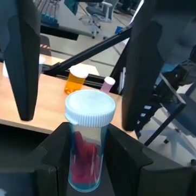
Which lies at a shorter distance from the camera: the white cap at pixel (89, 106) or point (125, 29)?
The white cap at pixel (89, 106) is nearer.
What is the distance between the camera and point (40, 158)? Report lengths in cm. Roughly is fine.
It's about 6 centimeters away.
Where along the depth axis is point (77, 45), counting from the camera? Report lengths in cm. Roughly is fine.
That's 310 centimeters.
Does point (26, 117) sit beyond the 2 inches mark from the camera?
yes
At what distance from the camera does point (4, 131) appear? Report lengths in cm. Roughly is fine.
Roughly 33 centimeters.
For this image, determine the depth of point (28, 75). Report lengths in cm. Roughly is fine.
It's about 8 centimeters away.
